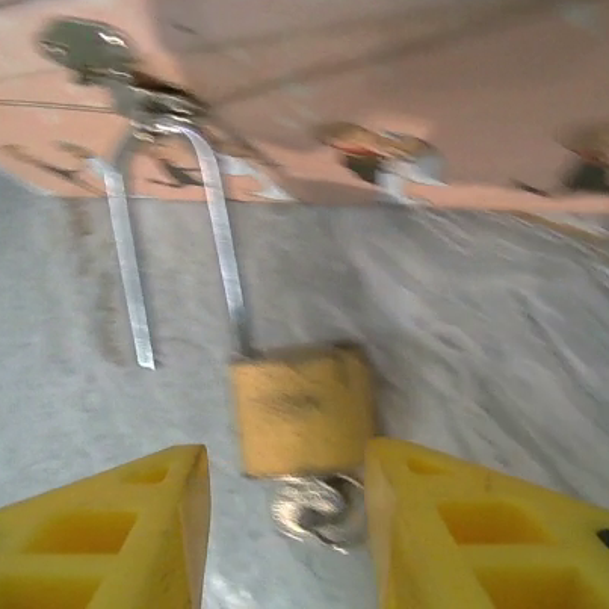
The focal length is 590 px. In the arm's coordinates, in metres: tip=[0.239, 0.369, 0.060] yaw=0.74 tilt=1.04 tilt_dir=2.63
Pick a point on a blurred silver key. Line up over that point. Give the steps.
Blurred silver key: at (318, 510)
Spot straight below the gripper: (382, 495)
Offset right in the image ≈ -0.015 m
Offset up in the image ≈ -0.002 m
Image right, in the arm's axes = (cos(yaw), sin(yaw)) = (cos(0.74), sin(0.74)) = (0.738, 0.674)
Image up, in the arm's axes = (-sin(yaw), cos(yaw)) = (-0.674, 0.738)
Move = offset right × image right + offset up × image up = -0.015 × (0.738, 0.674) + (-0.002) × (-0.674, 0.738) = (-0.010, -0.012) m
New position = tip + move = (0.239, 0.369) + (-0.010, -0.012) = (0.229, 0.357) m
Length of the move = √((-0.010)² + (-0.012)²) = 0.016 m
Lined up to begin with (within 0.02 m)? 0.016 < 0.02, so yes
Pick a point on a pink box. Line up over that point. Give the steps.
Pink box: at (401, 35)
Spot straight below the gripper: (382, 495)
Offset right in the image ≈ 0.033 m
Offset up in the image ≈ 0.055 m
Image right, in the arm's axes = (cos(yaw), sin(yaw)) = (cos(0.74), sin(0.74)) = (0.738, 0.674)
Image up, in the arm's axes = (-sin(yaw), cos(yaw)) = (-0.674, 0.738)
Move = offset right × image right + offset up × image up = 0.033 × (0.738, 0.674) + 0.055 × (-0.674, 0.738) = (-0.013, 0.063) m
New position = tip + move = (0.239, 0.369) + (-0.013, 0.063) = (0.226, 0.432) m
Length of the move = √((-0.013)² + 0.063²) = 0.064 m
Lined up to begin with (within 0.02 m)? 0.064 ≥ 0.02, so no
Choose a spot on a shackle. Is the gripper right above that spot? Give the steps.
Shackle: at (221, 231)
Spot straight below the gripper: (382, 495)
Offset right in the image ≈ -0.042 m
Offset up in the image ≈ 0.075 m
Image right, in the arm's axes = (cos(yaw), sin(yaw)) = (cos(0.74), sin(0.74)) = (0.738, 0.674)
Image up, in the arm's axes = (-sin(yaw), cos(yaw)) = (-0.674, 0.738)
Move = offset right × image right + offset up × image up = -0.042 × (0.738, 0.674) + 0.075 × (-0.674, 0.738) = (-0.082, 0.027) m
New position = tip + move = (0.239, 0.369) + (-0.082, 0.027) = (0.157, 0.396) m
Length of the move = √((-0.082)² + 0.027²) = 0.086 m
Lined up (within 0.02 m)? 0.086 ≥ 0.02, so no
